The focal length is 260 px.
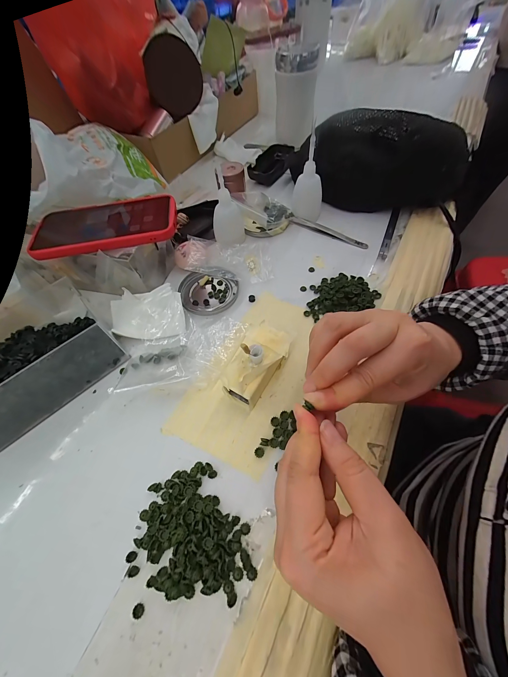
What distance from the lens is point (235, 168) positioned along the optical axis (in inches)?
15.30

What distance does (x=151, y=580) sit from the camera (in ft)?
0.634

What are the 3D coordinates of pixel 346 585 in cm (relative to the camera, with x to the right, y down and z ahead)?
(4.2, 11.2, 11.5)

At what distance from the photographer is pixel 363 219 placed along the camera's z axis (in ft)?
1.338

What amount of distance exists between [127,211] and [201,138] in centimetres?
31.1

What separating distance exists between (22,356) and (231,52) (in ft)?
2.137

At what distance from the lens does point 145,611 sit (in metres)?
0.186

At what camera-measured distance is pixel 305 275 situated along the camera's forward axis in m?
0.349

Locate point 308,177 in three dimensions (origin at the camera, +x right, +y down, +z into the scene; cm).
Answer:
(7.6, -22.2, 35.3)

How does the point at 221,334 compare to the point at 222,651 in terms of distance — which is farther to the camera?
the point at 221,334

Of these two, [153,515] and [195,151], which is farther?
[195,151]

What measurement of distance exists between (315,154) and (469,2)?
0.781 metres

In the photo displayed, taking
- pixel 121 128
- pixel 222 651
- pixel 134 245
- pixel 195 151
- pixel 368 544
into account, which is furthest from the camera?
pixel 195 151

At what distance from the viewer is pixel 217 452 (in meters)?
0.239

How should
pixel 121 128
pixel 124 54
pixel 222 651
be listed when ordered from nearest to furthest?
pixel 222 651 → pixel 124 54 → pixel 121 128

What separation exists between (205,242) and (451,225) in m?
0.357

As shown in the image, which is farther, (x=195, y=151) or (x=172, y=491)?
(x=195, y=151)

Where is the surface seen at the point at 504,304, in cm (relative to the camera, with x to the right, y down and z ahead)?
(22.3, -3.1, 22.8)

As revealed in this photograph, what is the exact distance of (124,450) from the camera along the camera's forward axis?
24.8 cm

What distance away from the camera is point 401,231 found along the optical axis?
1.239 feet

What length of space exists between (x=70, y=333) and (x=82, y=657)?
266 mm

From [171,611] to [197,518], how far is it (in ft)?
0.191

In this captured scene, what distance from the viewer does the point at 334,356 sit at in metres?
0.167
